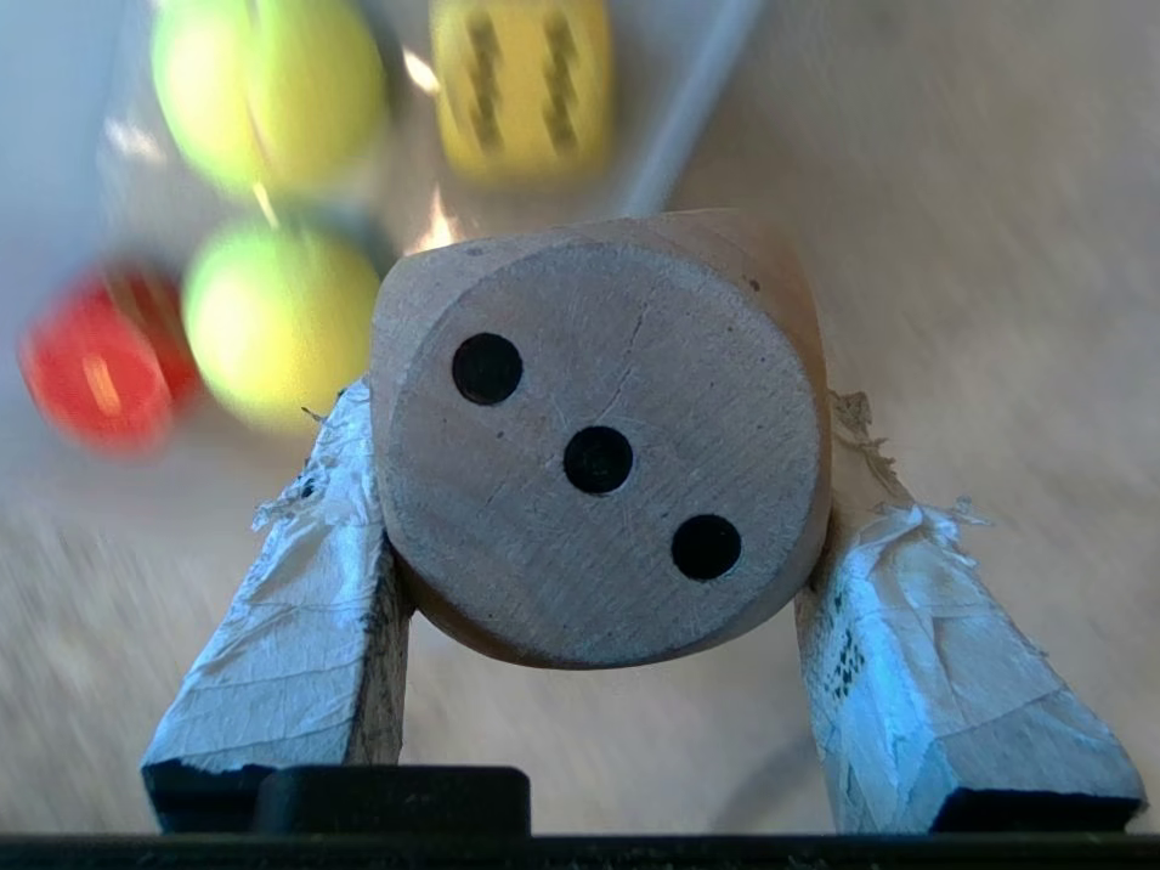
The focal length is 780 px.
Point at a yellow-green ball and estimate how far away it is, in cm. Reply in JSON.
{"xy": [278, 283], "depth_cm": 25.2}
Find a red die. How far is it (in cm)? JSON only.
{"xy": [112, 374], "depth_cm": 26.9}
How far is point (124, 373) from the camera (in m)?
0.269
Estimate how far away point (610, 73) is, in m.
0.243
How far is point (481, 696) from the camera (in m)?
0.395
